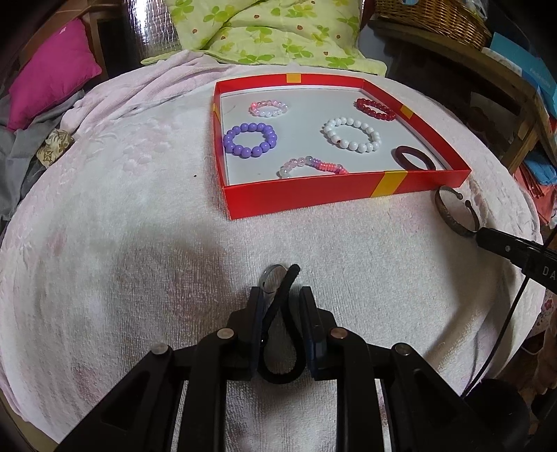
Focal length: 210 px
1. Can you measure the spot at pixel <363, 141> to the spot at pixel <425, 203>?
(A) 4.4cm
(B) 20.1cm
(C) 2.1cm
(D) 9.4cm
D
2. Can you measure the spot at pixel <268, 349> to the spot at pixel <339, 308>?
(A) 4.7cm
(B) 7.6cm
A
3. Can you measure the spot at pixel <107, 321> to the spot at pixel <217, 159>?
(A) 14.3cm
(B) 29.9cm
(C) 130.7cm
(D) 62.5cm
A
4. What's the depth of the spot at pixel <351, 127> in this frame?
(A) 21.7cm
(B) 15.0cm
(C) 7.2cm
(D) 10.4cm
A
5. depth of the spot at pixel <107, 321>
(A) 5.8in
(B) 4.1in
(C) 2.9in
B
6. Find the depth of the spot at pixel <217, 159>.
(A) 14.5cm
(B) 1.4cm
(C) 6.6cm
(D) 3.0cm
A
